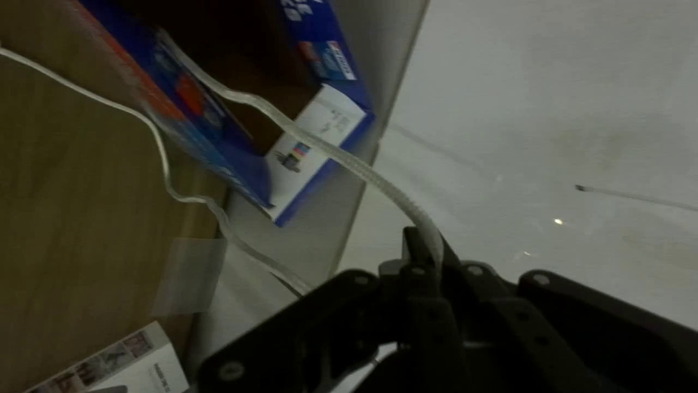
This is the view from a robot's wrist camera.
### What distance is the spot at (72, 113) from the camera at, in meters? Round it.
0.46m

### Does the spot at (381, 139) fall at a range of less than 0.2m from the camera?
No

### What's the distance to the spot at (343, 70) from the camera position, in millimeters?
427mm

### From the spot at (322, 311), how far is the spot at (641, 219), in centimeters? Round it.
31cm

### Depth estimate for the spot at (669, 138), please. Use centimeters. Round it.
31cm

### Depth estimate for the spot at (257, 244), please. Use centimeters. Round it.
61cm

